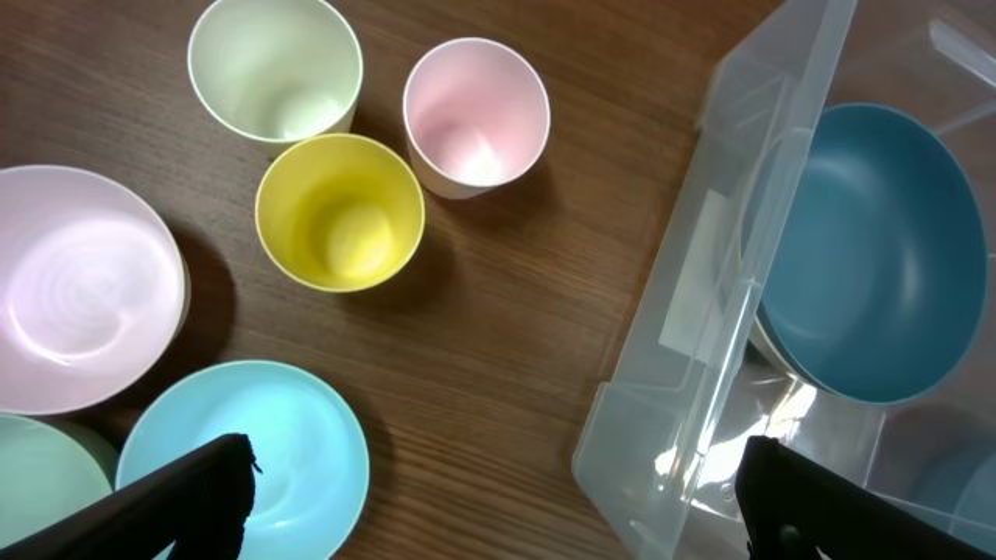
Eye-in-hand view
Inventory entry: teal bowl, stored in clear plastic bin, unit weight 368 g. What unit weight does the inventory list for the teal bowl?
The inventory lists the teal bowl's unit weight as 368 g.
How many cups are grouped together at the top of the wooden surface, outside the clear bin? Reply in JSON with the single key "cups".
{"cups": 3}
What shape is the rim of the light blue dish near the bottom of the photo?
The rim of the light blue dish is round.
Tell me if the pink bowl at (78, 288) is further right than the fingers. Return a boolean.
False
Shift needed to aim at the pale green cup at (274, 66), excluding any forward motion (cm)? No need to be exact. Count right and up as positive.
(-13, 6)
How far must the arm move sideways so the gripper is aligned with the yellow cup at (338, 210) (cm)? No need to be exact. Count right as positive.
-10
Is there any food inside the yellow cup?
No, it's empty.
